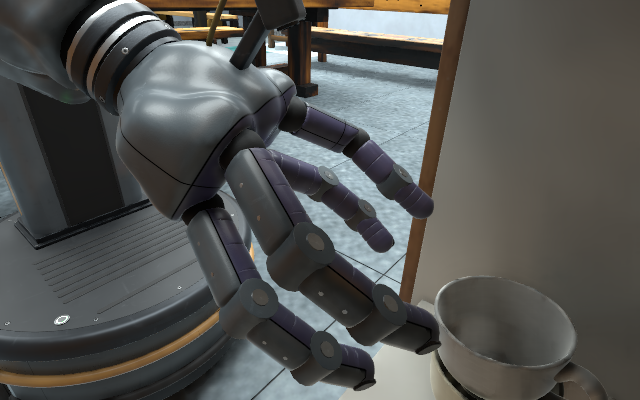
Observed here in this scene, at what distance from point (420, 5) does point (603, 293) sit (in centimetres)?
384.3

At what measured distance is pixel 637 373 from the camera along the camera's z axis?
0.293m

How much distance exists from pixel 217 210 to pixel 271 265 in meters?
0.056

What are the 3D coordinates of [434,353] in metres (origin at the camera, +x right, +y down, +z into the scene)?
(0.083, 0.112, 0.271)

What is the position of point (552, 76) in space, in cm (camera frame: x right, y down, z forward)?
(16.2, -8.6, 25.9)

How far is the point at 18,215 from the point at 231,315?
96.5 cm

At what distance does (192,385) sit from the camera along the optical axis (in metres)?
0.788

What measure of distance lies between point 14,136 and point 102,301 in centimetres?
34.4

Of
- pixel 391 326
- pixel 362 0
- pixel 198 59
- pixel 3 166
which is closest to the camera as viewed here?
pixel 391 326

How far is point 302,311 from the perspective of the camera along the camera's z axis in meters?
0.981

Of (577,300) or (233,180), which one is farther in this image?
(577,300)

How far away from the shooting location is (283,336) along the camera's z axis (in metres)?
0.168

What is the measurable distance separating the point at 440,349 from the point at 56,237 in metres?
0.829

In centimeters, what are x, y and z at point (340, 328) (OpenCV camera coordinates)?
(5.2, 32.3, 93.4)

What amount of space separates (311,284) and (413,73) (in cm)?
431.0

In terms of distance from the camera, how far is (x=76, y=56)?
0.604ft

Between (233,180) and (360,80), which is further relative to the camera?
(360,80)

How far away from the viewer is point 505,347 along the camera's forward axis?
0.947 ft

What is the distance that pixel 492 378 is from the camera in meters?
0.225

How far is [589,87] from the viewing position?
0.248m

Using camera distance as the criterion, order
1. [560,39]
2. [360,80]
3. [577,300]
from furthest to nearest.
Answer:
[360,80] > [577,300] > [560,39]

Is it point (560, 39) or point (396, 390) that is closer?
point (560, 39)

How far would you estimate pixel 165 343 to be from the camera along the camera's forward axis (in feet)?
2.179
